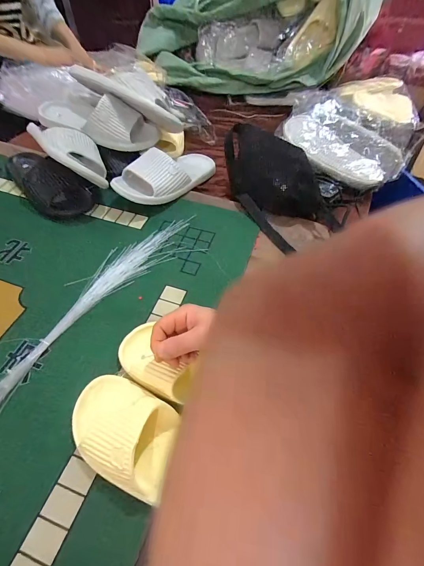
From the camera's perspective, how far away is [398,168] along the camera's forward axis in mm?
769

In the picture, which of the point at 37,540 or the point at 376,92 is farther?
the point at 376,92

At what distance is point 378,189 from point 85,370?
762mm

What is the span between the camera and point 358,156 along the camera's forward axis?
71.0cm

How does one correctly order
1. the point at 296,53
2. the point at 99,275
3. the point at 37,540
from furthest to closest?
1. the point at 296,53
2. the point at 99,275
3. the point at 37,540

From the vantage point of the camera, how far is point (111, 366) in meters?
0.452

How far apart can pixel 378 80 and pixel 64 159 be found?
1.196 meters

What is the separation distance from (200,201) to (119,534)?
58.7 centimetres

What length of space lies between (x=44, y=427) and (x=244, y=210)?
1.780 ft

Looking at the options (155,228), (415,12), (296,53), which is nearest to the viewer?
(155,228)

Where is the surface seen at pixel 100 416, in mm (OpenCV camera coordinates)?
(-136, 162, 340)

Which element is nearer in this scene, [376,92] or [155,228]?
[155,228]

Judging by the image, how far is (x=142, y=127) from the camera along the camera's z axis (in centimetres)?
63.7

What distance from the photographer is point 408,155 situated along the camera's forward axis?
780 millimetres

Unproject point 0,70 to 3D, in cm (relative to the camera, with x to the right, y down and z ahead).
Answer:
(-68.8, -68.9, 90.4)

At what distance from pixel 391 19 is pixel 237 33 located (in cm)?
67.0

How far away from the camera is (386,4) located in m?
1.113

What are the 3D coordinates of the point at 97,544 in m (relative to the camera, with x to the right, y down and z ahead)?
(-0.128, 0.292, 0.310)

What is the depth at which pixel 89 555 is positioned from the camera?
1.003 feet

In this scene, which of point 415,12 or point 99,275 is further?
point 415,12

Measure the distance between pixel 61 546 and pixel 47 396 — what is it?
0.179 metres

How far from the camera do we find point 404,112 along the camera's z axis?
1.087 meters

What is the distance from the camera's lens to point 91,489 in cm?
33.5
